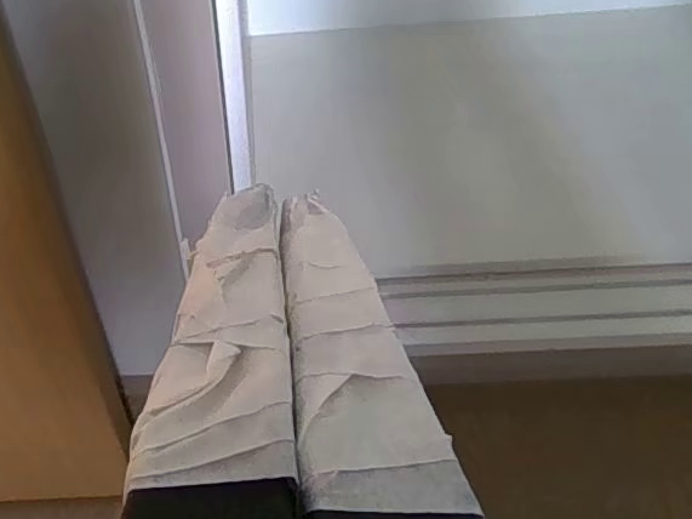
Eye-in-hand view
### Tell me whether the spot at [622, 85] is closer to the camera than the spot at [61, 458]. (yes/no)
No.

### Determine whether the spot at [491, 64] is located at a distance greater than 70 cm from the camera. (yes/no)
Yes.

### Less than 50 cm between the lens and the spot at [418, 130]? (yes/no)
No.

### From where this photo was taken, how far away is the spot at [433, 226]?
97.7 cm from the camera.

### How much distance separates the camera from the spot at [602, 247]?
Around 96.6 cm.

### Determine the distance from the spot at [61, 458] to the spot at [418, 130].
They're about 63.5 cm apart.

